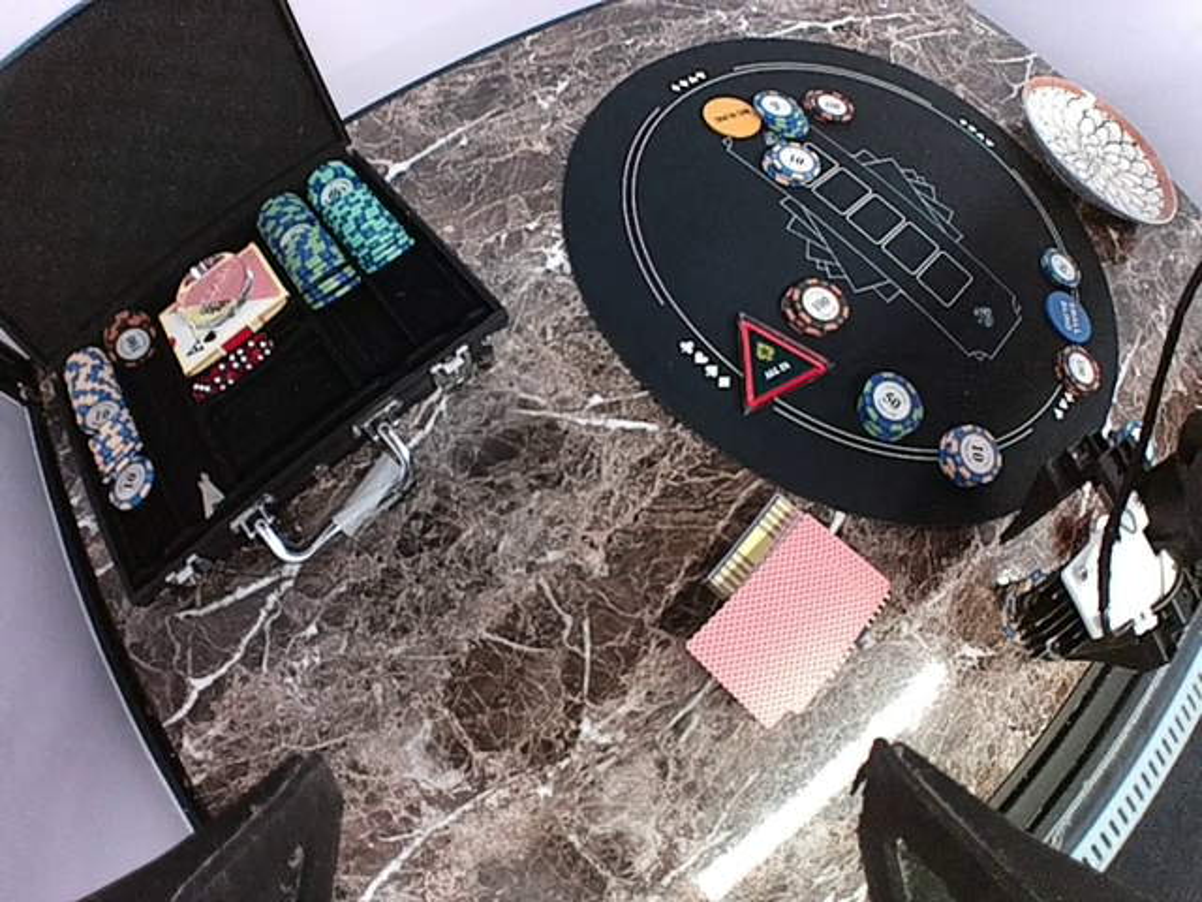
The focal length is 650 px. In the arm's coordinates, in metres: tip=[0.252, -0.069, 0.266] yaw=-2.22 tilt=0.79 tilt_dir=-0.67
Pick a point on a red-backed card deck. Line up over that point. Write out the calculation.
Red-backed card deck: at (785, 630)
Spot straight below the gripper: (588, 724)
Error right in the picture ≈ 0.102 m
Error up in the picture ≈ 0.045 m
Picture right, in the arm's axes = (cos(yaw), sin(yaw)) = (cos(-2.22), sin(-2.22)) = (-0.605, -0.797)
Picture up, in the arm's axes = (-sin(yaw), cos(yaw)) = (0.797, -0.605)
Move = error right × picture right + error up × picture up = 0.102 × (-0.605, -0.797) + 0.045 × (0.797, -0.605) = (-0.026, -0.109) m
Target = tip + move = (0.252, -0.069) + (-0.026, -0.109) = (0.226, -0.178) m
Length of the move = √((-0.026)² + (-0.109)²) = 0.112 m
Already lined up (within 0.02 m)? 0.112 ≥ 0.02, so no
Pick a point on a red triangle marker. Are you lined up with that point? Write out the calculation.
Red triangle marker: at (778, 365)
Spot straight below the gripper: (588, 724)
Error right in the picture ≈ 0.123 m
Error up in the picture ≈ 0.213 m
Picture right, in the arm's axes = (cos(yaw), sin(yaw)) = (cos(-2.22), sin(-2.22)) = (-0.605, -0.797)
Picture up, in the arm's axes = (-sin(yaw), cos(yaw)) = (0.797, -0.605)
Move = error right × picture right + error up × picture up = 0.123 × (-0.605, -0.797) + 0.213 × (0.797, -0.605) = (0.095, -0.227) m
Target = tip + move = (0.252, -0.069) + (0.095, -0.227) = (0.347, -0.296) m
Length of the move = √(0.095² + (-0.227)²) = 0.246 m
Lined up (within 0.02 m)? 0.246 ≥ 0.02, so no
